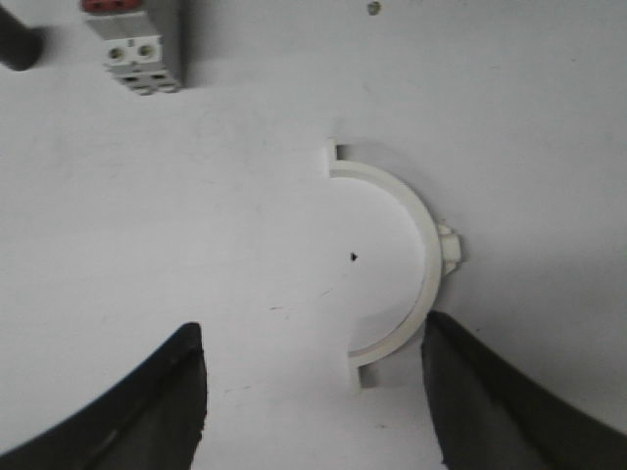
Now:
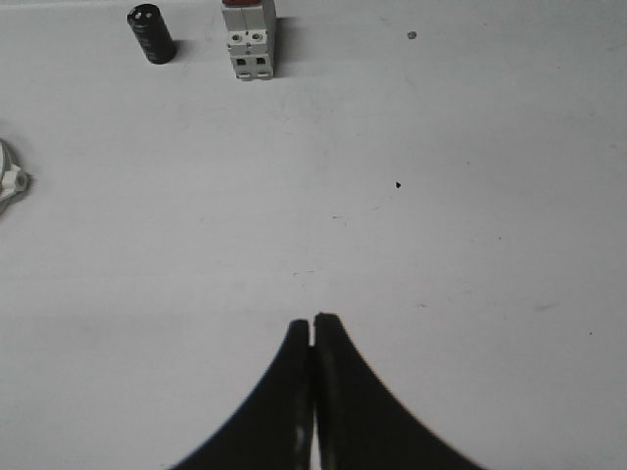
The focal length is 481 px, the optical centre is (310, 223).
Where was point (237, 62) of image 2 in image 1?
[125, 79]
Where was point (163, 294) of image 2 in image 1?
hidden
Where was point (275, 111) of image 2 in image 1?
[189, 144]
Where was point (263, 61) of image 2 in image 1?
[161, 76]
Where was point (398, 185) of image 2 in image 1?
[353, 257]
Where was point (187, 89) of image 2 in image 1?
[65, 111]
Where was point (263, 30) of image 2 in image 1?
[154, 38]
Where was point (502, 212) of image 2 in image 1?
[484, 296]
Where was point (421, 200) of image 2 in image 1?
[383, 280]
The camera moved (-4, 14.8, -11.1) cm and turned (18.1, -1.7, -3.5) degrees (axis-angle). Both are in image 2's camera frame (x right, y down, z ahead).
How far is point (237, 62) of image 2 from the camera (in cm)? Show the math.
Same point in image 1: (125, 79)
Lens distortion: small
With the camera's turn undone = (125, 79) rotated by (-18.1, 1.7, 3.5) degrees = (153, 226)
Shift in y = 226 - 62 = 164 px
Pixels from centre = 226 - 223 = 3 px
Depth = (focal length * move down - pixels from centre * move ahead) / shift = (481 * 14.8 - 3 * (-11.1)) / 164 = (7118.8 - (-33.3)) / 164 = 7152.1 / 164 = 43.6 cm
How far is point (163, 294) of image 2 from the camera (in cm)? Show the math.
Same point in image 1: hidden, so can't triangulate
Estimated depth ~ 36.4 cm
